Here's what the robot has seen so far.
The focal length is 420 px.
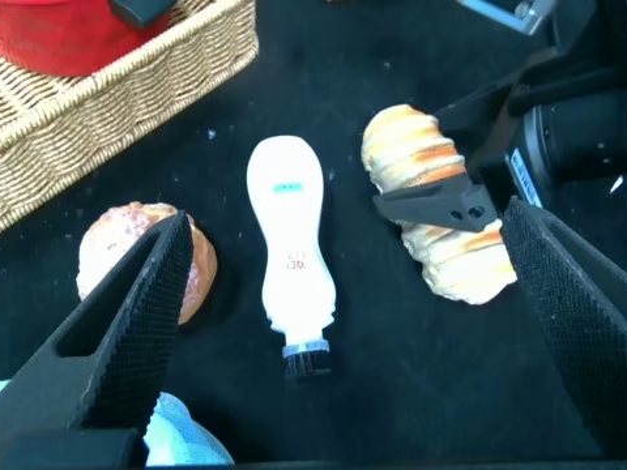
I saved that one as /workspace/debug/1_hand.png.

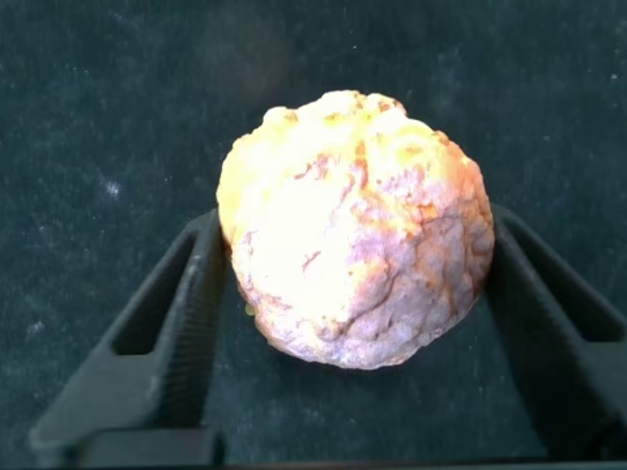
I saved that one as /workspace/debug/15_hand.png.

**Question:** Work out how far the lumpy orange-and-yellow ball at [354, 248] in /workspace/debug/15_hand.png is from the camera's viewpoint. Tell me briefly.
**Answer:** Maybe 8.7 cm.

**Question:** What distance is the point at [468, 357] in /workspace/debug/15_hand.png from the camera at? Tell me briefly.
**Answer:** The depth is 15.5 cm.

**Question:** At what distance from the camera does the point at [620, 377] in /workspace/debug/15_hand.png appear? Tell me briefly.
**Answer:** That's 7.0 cm.

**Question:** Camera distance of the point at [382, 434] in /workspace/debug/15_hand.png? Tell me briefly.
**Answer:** Depth: 15.0 cm.

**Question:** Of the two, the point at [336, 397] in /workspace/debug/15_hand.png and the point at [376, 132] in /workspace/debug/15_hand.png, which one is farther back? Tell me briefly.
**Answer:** The point at [336, 397] in /workspace/debug/15_hand.png is deeper.

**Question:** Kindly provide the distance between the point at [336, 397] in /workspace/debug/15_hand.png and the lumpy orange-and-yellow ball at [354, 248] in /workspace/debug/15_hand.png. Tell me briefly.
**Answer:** Around 8.2 cm, point to point.

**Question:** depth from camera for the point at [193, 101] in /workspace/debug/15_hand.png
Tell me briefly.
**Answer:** About 14.8 cm from the camera.

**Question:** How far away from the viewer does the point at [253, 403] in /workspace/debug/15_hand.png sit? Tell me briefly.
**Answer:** Approximately 14.5 cm.

